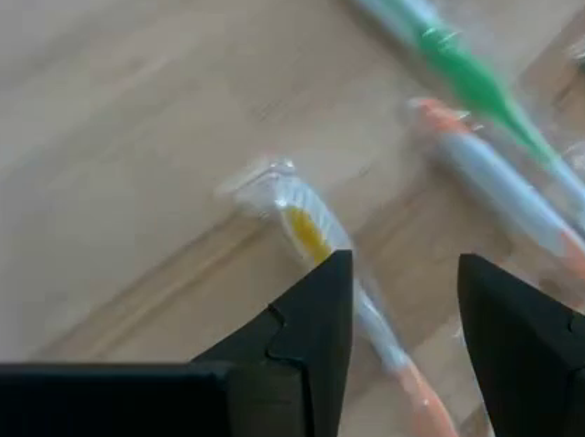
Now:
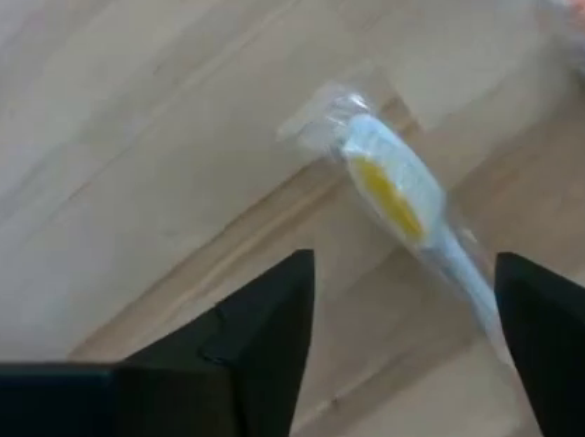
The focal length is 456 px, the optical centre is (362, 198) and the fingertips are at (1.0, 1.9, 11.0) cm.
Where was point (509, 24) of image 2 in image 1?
[375, 119]
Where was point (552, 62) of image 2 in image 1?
[409, 149]
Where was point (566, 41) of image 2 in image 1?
[419, 133]
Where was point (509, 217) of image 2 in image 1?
[392, 271]
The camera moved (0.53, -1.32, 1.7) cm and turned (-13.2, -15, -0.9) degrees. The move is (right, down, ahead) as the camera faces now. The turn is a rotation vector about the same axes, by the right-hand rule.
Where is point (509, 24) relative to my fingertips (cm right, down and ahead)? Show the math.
In image 1: (375, 119)
Lens distortion: small
With the camera's turn undone = (375, 119) rotated by (13.2, 15, 0.9) degrees = (507, -2)
Disparity in y = -2 - 24 = -26 px
Pixels from centre = -2 - 198 = -200 px
Depth = (focal length * move down - pixels from centre * move ahead) / disparity = (456 * (-1.32) - (-200) * 1.7) / (-26) = (-601.92 - (-340)) / (-26) = -261.92 / (-26) = 10.1 cm
Right of the camera = (x - centre x) * depth / focal length = (509 - 362) * 10.1 / 456 = 3.3 cm
Down from the camera = (y - centre y) * depth / focal length = (24 - 198) * 10.1 / 456 = -3.9 cm
From the fingertips = (right, down, depth) - fingertips = (3.3, -3.9, 10.1) - (1.0, 1.9, 11.0) = (2.3, -5.8, -0.9) cm
Would the fingertips close on that exact spot? no
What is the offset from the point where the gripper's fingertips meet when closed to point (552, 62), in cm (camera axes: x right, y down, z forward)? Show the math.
In image 1: (409, 149)
Lens distortion: small
With the camera's turn undone = (409, 149) rotated by (13.2, 15, 0.9) degrees = (545, 32)
Disparity in y = 32 - 62 = -30 px
Pixels from centre = 32 - 198 = -166 px
Depth = (focal length * move down - pixels from centre * move ahead) / disparity = (456 * (-1.32) - (-166) * 1.7) / (-30) = (-601.92 - (-282.2)) / (-30) = -319.72 / (-30) = 10.7 cm
Right of the camera = (x - centre x) * depth / focal length = (552 - 362) * 10.7 / 456 = 4.5 cm
Down from the camera = (y - centre y) * depth / focal length = (62 - 198) * 10.7 / 456 = -3.2 cm
From the fingertips = (right, down, depth) - fingertips = (4.5, -3.2, 10.7) - (1.0, 1.9, 11.0) = (3.5, -5.1, -0.3) cm
Would the fingertips close on that exact spot? no
